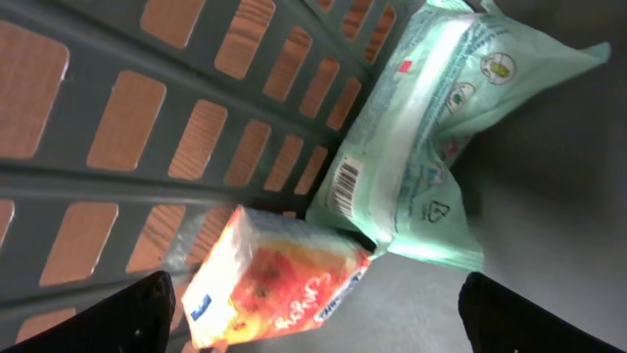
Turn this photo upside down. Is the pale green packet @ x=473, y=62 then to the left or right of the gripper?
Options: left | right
left
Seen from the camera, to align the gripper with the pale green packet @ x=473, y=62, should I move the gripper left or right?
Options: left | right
right
